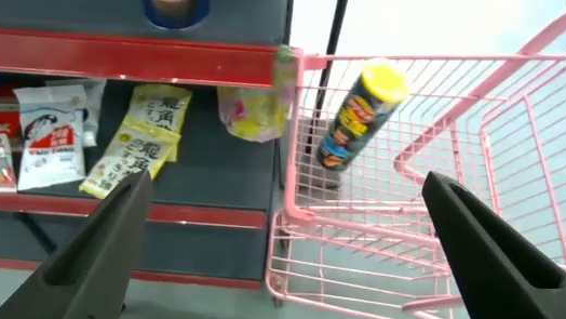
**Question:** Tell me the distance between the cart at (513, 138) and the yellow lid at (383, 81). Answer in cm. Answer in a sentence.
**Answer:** The distance from the cart at (513, 138) to the yellow lid at (383, 81) is 132.0 centimeters.

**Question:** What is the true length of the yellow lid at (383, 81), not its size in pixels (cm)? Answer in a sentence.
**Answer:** The true length of the yellow lid at (383, 81), not its pixel size, is 6.8 centimeters.

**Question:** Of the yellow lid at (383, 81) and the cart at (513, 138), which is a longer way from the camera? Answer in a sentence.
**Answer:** Checking the yellow lid at (383, 81) against the cart at (513, 138), the farther from the camera turns out to be the cart.

